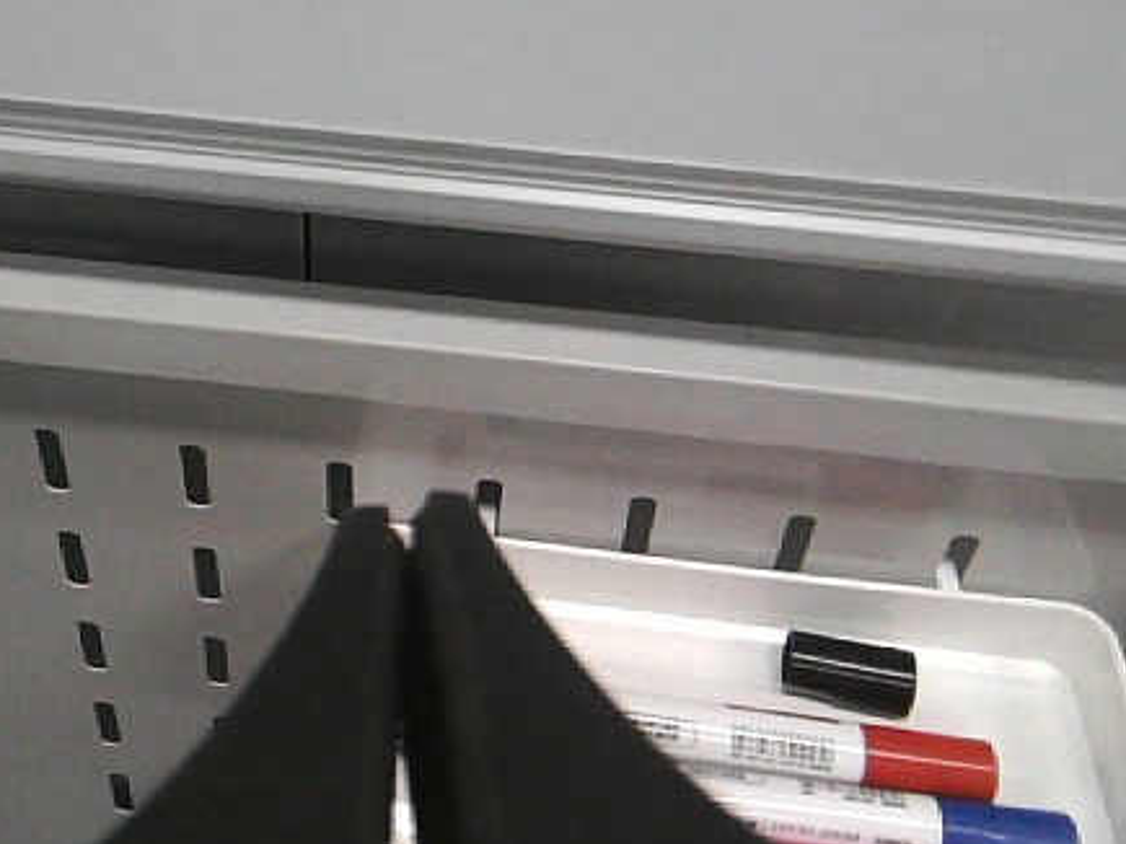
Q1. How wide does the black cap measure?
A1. 1.8 cm.

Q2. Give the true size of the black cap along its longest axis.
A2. 3.4 cm.

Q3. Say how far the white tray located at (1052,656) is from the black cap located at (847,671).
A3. 5.6 cm.

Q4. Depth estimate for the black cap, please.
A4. 33.9 cm.

